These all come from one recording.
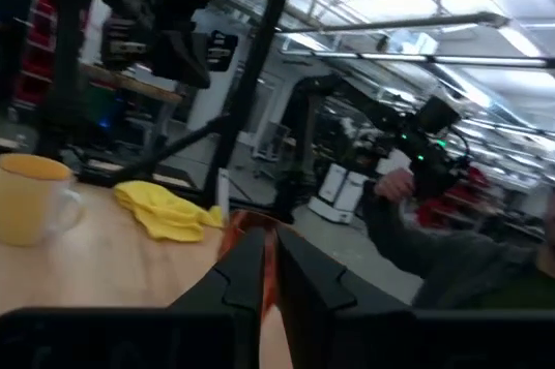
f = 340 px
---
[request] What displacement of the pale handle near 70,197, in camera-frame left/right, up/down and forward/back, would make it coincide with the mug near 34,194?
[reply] 2.5cm to the left, then 0.5cm up, then 3.9cm back
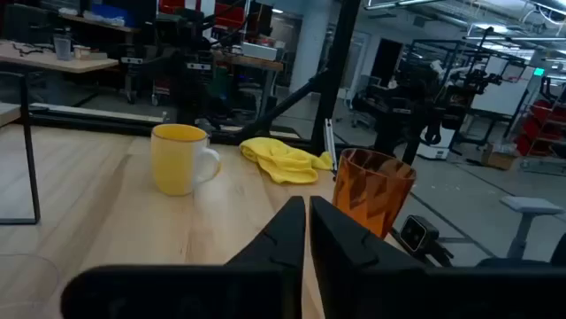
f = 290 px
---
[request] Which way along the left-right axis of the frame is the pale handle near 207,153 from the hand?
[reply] left
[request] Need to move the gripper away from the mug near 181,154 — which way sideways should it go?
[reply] right
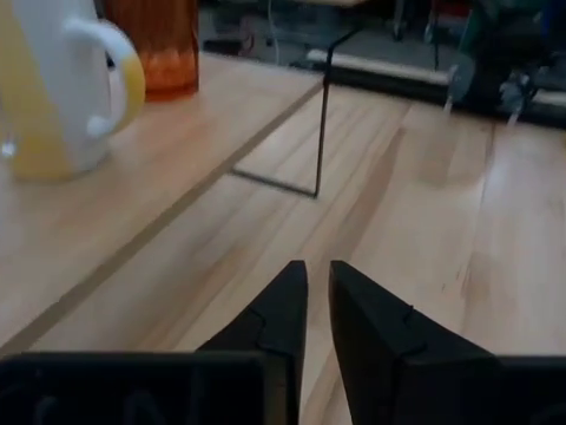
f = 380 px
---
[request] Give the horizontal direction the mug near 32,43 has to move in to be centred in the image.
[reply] right
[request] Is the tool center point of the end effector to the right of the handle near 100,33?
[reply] yes
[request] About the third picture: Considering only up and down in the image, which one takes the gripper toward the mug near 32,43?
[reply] up
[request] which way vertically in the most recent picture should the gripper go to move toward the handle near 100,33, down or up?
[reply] up
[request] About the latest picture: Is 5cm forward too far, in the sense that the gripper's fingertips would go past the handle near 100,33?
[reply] no
